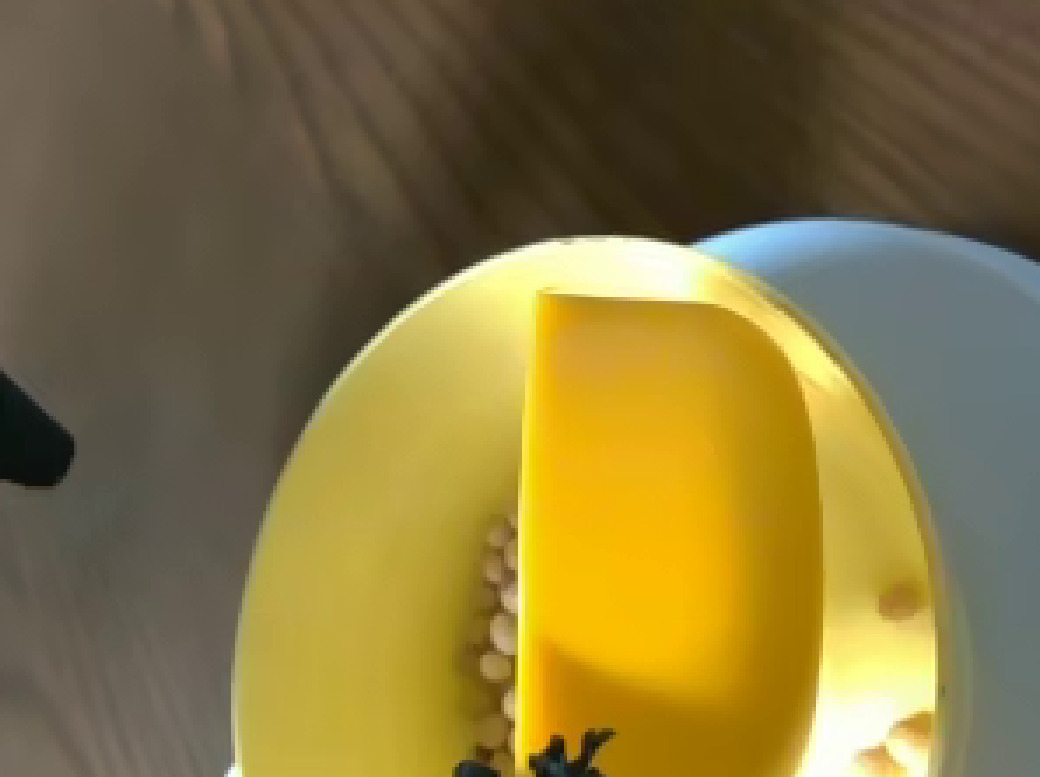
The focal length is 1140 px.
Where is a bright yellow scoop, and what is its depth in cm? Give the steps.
Pixel: (667, 509)
Edges: (525, 565), (822, 570)
Size in the image = sqrt((822 - 525)^2 + (570 - 565)^2) = 297 px
Actual size ≈ 3.2 cm
Distance = focal length * actual size / size in the image = 1140 * 3.2 / 297 = 12.3 cm
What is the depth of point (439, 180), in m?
0.310
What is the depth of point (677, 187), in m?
0.259
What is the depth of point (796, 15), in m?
0.250
